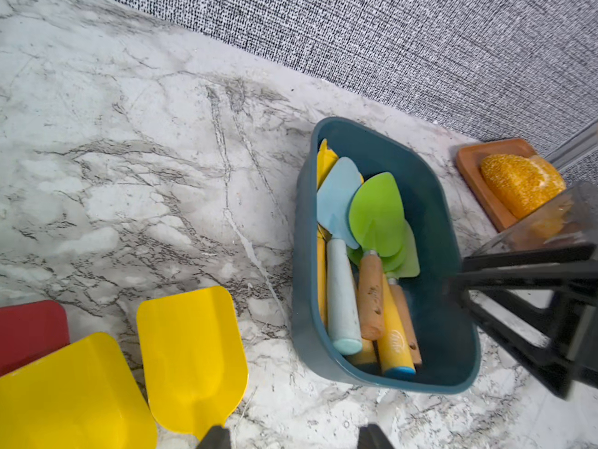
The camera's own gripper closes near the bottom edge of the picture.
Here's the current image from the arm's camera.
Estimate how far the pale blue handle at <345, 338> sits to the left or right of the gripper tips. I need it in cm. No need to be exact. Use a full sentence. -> To line the gripper up with the pale blue handle at <345, 338>, it needs to move 4 cm right.
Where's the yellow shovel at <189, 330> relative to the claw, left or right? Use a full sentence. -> In this image, the yellow shovel at <189, 330> sits on the gripper's left.
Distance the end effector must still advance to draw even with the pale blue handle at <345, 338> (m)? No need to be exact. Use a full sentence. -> Moving straight along its axis, the tool tip reaches the level of the pale blue handle at <345, 338> after 0.12 m.
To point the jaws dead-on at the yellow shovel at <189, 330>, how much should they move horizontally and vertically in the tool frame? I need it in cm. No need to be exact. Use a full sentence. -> To line the gripper up with the yellow shovel at <189, 330> in its own frame, it should move 7 cm left and 5 cm down.
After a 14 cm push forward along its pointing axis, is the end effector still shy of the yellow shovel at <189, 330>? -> no
